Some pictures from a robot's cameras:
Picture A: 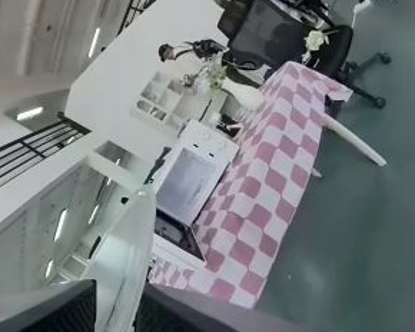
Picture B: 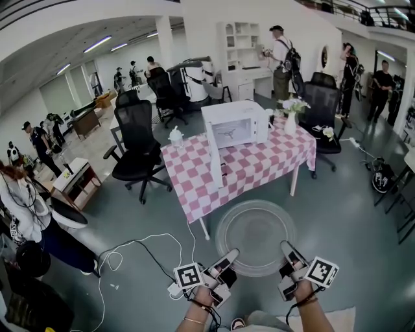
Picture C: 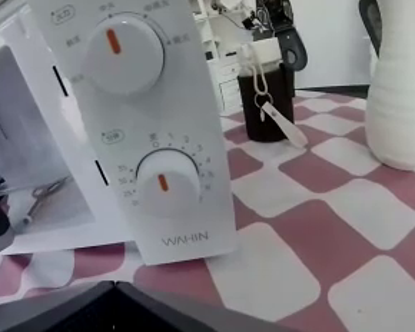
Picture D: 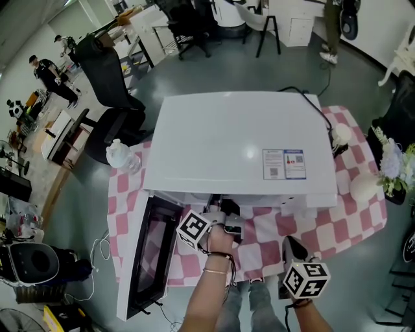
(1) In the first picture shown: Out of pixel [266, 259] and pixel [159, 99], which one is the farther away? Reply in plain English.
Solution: Seen from the camera, of pixel [266, 259] and pixel [159, 99] the further one is pixel [159, 99].
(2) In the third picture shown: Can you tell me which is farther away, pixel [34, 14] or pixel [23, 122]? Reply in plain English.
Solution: Seen from the camera, of pixel [34, 14] and pixel [23, 122] the further one is pixel [23, 122].
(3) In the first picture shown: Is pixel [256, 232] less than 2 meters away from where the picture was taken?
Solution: Yes
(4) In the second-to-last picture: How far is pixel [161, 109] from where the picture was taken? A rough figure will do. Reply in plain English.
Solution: The estimated depth of pixel [161, 109] from the camera is 0.1 meters.
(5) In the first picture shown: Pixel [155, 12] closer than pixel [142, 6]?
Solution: Yes
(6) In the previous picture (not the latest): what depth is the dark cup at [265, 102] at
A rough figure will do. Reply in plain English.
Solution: The distance from the camera to the dark cup at [265, 102] is 0.3 meters.
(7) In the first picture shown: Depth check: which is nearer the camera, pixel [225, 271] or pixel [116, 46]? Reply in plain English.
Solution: Of pixel [225, 271] and pixel [116, 46], the camera is closer to pixel [225, 271].
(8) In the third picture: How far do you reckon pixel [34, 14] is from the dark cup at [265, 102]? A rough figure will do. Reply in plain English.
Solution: Pixel [34, 14] and the dark cup at [265, 102] sit about 0.3 meters from each other.
